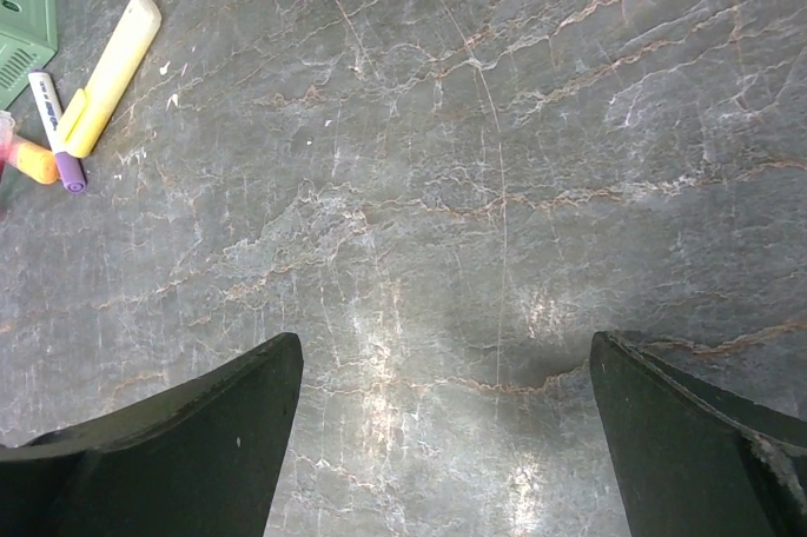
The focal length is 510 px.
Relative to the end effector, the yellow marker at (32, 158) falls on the left.
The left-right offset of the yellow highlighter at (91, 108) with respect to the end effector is 9.0 inches left.
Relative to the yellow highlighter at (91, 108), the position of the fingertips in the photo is lower.
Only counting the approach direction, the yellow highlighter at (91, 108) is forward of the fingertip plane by 8.2 inches.
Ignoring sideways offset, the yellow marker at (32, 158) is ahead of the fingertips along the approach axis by 8.6 inches.
